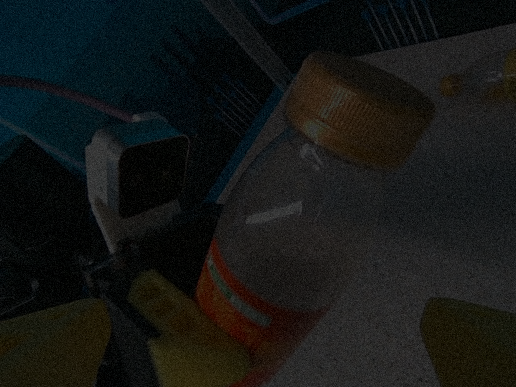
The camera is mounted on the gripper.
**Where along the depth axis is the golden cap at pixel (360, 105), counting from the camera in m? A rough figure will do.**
Around 0.07 m

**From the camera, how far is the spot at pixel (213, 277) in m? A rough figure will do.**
Around 0.12 m

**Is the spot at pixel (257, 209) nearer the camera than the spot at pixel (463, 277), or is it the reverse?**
The spot at pixel (257, 209)

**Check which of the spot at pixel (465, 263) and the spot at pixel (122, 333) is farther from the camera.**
The spot at pixel (465, 263)

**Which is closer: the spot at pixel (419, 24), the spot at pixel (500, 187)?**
The spot at pixel (500, 187)

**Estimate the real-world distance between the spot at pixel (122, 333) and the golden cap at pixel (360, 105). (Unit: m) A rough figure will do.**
Around 0.13 m

